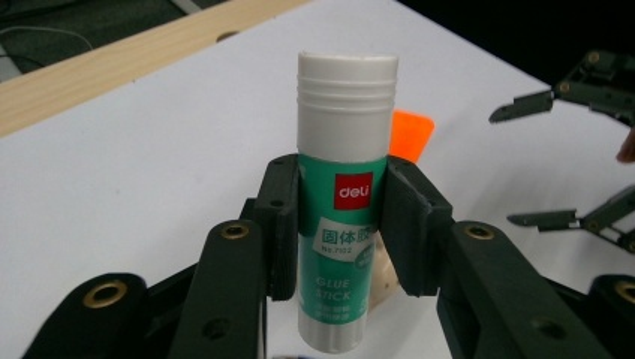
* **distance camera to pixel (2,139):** 0.271 metres
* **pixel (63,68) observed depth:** 0.353 metres
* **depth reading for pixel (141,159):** 0.280 metres
